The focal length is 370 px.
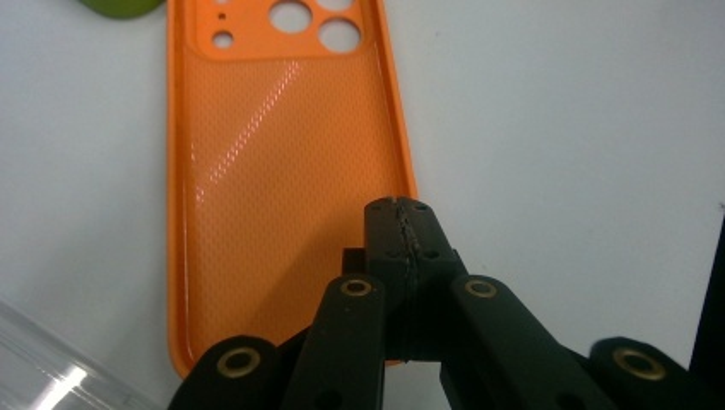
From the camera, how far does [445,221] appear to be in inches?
5.08

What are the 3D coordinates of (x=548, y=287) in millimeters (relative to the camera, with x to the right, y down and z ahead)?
(64, 28, 127)

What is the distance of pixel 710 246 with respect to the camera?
5.48 inches

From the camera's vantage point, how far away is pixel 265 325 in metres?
0.111

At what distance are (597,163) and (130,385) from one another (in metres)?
0.175

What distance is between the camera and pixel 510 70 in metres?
0.151

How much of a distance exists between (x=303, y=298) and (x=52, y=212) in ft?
0.271

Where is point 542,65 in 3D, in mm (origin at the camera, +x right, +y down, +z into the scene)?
(75, -58, 154)

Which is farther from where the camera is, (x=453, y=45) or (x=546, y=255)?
(x=453, y=45)

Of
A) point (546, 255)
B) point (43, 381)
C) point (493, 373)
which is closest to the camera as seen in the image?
point (493, 373)

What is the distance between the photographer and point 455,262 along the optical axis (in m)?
0.076

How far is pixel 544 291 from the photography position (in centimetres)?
12.6

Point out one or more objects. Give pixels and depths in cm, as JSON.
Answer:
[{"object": "orange case", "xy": [282, 171], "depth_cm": 12.5}]

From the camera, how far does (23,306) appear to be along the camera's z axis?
106 millimetres

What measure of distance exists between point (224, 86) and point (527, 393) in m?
0.128

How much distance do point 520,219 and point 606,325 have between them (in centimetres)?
4.5

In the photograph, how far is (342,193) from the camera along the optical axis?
0.125 m

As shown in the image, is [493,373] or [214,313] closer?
[493,373]
